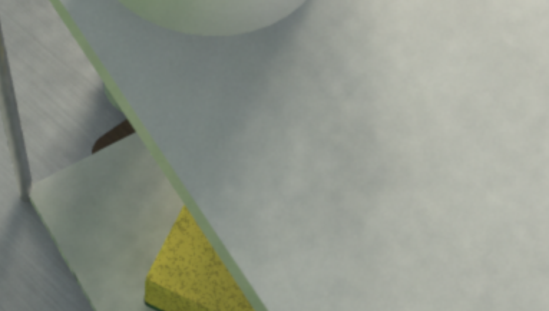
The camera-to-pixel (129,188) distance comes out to 22.6 inches.
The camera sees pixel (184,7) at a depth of 10.9 inches.
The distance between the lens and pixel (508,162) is 11.1 inches.
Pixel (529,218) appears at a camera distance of 10.8 inches.
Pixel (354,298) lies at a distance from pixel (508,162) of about 2.6 inches.
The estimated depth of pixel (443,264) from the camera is 10.4 inches.
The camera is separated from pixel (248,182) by 10.5 inches.
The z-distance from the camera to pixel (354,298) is 10.1 inches.
